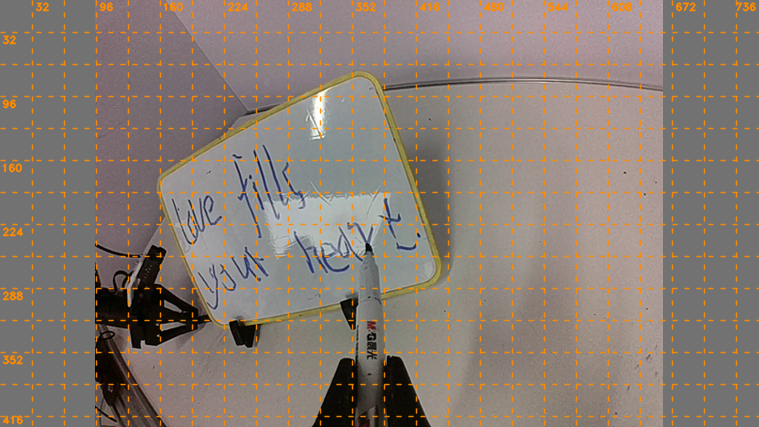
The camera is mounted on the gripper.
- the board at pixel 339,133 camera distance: 27 cm.
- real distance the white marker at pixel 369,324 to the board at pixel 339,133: 20 cm.
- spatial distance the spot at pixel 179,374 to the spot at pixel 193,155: 33 cm.
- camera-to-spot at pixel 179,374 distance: 36 cm.
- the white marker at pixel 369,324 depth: 10 cm.
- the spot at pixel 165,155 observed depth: 69 cm.
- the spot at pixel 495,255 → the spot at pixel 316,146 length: 21 cm.
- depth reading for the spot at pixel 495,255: 30 cm.
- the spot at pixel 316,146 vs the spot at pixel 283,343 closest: The spot at pixel 316,146.
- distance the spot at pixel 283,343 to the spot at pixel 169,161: 65 cm.
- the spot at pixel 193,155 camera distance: 30 cm.
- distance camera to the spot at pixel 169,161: 70 cm.
